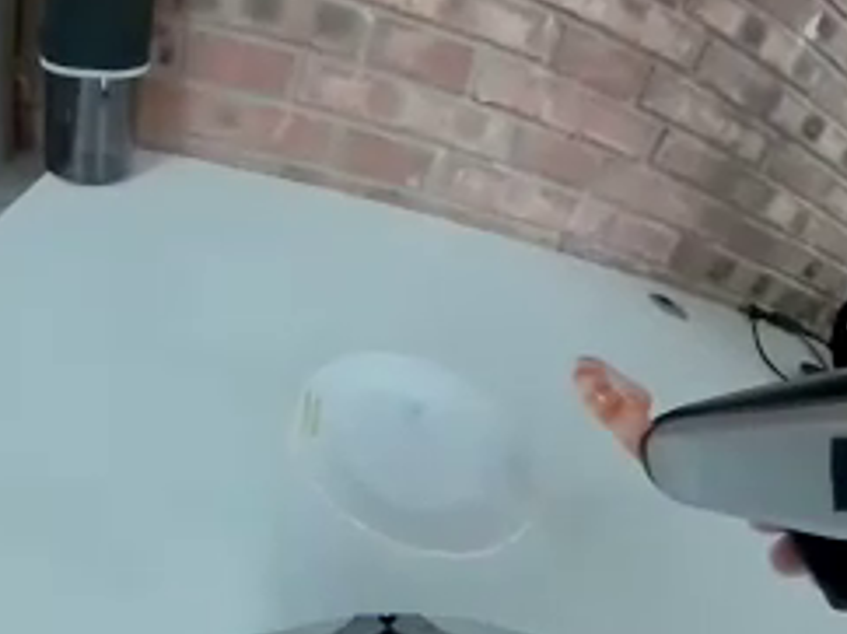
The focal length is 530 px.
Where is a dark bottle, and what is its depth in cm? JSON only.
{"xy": [92, 26], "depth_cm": 33.2}
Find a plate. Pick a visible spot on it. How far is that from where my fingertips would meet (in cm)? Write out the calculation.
Where the fingertips would meet: at (420, 610), depth ≈ 11.0 cm
Plate: at (411, 446), depth ≈ 30.1 cm
Ahead = object depth − fingertip depth = 30.1 − 11.0 = 19.1 cm
Right of the fingertips ≈ 0.7 cm
Down from the fingertips ≈ -0.8 cm
Straight-line distance = √(ahead² + right² + down²) = √(19.1² + 0.7² + (-0.8)²) = 19.1 cm
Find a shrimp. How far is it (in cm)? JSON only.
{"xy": [610, 401], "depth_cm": 16.3}
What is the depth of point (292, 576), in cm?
22.1
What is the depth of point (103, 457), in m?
0.234
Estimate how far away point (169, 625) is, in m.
0.187
